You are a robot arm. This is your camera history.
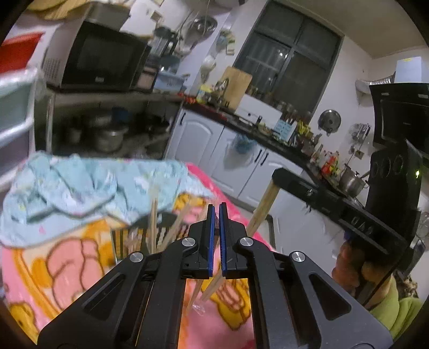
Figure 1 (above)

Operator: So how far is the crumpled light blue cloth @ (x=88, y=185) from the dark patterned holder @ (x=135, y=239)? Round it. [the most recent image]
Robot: Around 22 centimetres.
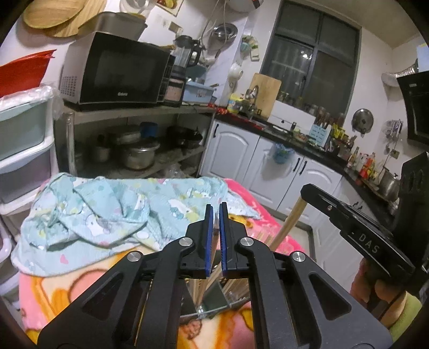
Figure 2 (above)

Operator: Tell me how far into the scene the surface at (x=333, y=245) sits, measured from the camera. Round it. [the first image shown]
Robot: Around 62 centimetres.
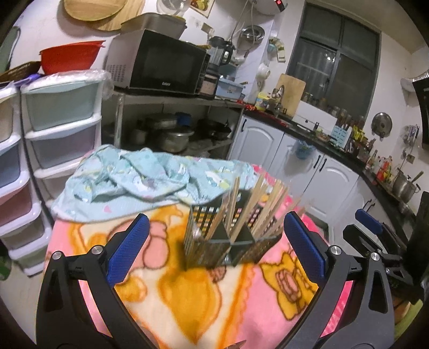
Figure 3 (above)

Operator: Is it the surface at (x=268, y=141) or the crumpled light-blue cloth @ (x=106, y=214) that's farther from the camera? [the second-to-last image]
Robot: The surface at (x=268, y=141).
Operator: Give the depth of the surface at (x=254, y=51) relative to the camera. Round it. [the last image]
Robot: Around 142 centimetres.
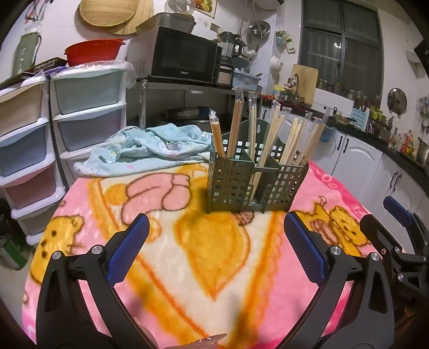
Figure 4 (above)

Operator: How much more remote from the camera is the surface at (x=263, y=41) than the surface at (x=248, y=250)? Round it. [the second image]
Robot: Around 136 centimetres.
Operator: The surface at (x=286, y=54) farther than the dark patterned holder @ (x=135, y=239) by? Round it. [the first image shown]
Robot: Around 131 centimetres.
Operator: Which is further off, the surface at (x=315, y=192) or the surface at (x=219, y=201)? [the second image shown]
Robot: The surface at (x=219, y=201).
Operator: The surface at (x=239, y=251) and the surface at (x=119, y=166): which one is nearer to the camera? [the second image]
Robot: The surface at (x=239, y=251).
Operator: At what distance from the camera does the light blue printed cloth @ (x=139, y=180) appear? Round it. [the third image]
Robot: Around 44 centimetres.
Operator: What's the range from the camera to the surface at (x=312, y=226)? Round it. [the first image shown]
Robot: Around 91 centimetres.
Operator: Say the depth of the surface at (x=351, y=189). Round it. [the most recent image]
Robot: Around 111 centimetres.
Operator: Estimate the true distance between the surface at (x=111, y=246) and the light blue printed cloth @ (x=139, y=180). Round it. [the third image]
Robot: Around 41 centimetres.
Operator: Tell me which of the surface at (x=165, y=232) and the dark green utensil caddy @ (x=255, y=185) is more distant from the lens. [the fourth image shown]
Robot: The dark green utensil caddy @ (x=255, y=185).
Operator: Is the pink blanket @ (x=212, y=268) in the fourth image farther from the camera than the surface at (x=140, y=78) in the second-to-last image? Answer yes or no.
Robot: No.
